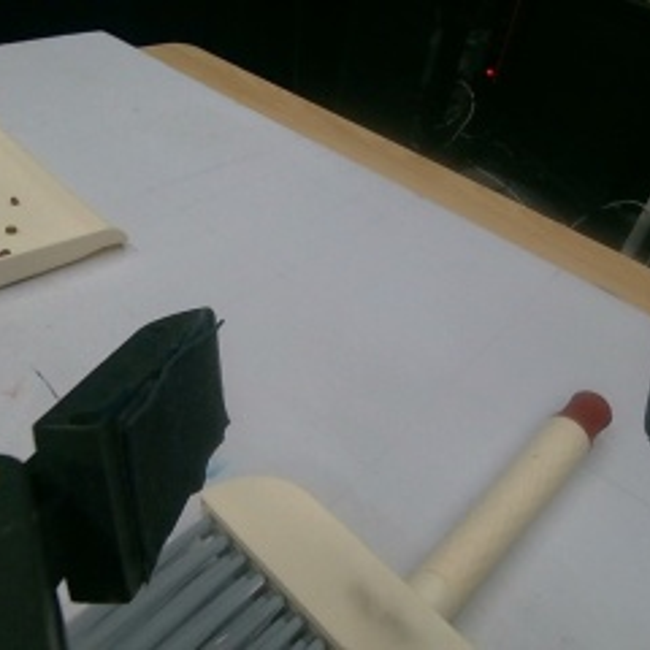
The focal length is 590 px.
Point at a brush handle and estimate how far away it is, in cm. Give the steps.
Position in the image: (472, 548)
Endpoints: (493, 482), (532, 515)
Span in the image = sqrt((532 - 493)^2 + (515 - 482)^2) = 51 px
True span ≈ 2.0 cm
Distance from the camera = focal length * true span / span in the image = 590 * 2.0 / 51 = 23.1 cm
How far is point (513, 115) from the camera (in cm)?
192.5
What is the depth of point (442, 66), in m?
1.74
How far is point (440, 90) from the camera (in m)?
1.77
